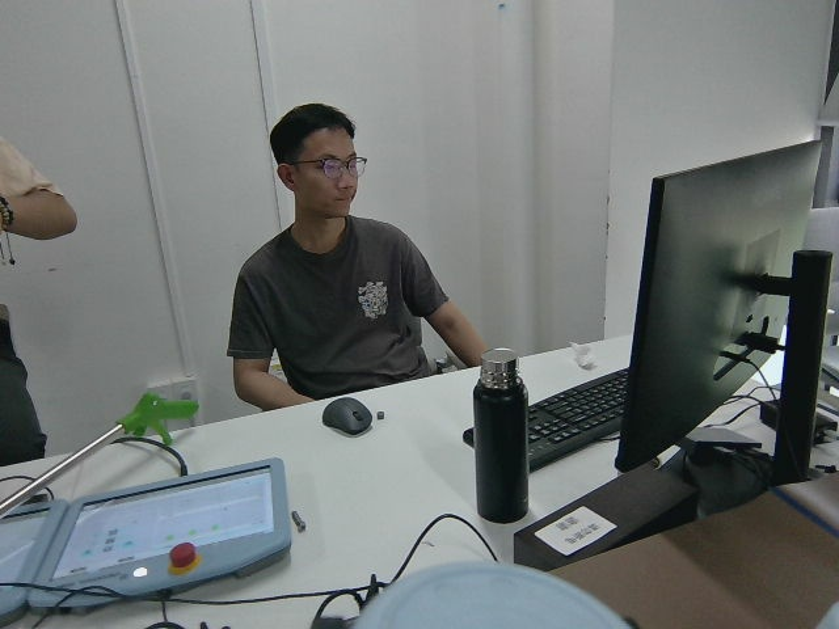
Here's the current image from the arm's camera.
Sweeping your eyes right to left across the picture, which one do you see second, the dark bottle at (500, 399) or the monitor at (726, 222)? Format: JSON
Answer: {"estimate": "the dark bottle"}
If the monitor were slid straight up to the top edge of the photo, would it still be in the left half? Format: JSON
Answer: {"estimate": "no"}
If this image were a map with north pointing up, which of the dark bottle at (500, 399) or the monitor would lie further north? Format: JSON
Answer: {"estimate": "the monitor"}
